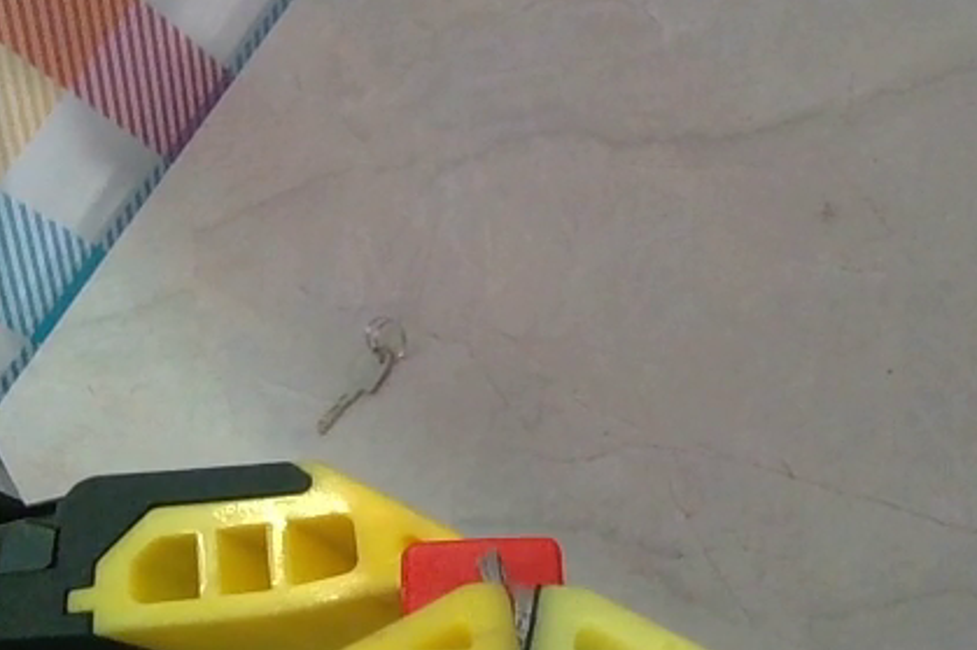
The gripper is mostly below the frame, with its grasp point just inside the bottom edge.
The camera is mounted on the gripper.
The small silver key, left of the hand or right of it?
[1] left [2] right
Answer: 1
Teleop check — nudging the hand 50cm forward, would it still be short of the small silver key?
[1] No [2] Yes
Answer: 1
